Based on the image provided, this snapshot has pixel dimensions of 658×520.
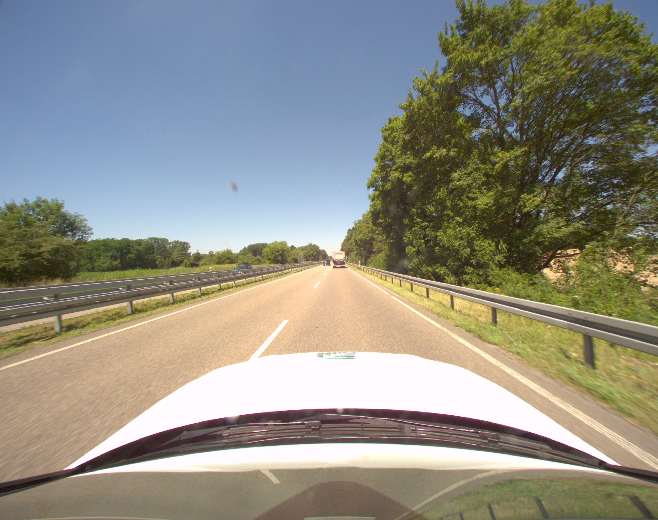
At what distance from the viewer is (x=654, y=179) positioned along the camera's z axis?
937 centimetres

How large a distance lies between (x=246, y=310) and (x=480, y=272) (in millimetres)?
9605

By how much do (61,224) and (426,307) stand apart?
1292 inches

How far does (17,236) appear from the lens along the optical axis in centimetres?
1917

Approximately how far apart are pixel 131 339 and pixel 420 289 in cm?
1102

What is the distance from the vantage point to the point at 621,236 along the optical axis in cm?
1052

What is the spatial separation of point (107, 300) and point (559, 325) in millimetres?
10258

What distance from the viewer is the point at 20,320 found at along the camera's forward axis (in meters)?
4.94

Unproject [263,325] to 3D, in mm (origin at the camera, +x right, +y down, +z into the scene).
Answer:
(-1707, 1600, 6002)

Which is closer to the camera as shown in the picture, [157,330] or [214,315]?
[157,330]

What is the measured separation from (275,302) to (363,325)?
15.2 feet

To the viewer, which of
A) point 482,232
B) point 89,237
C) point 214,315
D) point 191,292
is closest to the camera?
point 214,315

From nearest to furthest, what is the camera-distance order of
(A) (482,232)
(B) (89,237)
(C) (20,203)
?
1. (A) (482,232)
2. (C) (20,203)
3. (B) (89,237)

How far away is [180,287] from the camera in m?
10.1

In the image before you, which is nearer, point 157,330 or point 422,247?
point 157,330

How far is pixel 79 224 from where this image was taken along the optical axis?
24.5m

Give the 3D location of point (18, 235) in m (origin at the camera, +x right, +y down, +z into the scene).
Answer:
(-24.49, -1.80, 19.15)

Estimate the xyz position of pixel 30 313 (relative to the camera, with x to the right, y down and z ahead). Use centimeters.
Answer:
(-637, 114, 518)

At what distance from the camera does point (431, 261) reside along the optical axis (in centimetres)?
1548

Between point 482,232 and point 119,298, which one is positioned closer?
point 119,298

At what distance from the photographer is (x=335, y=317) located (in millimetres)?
6696

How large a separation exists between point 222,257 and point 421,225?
2170 inches

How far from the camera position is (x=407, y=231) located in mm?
20681
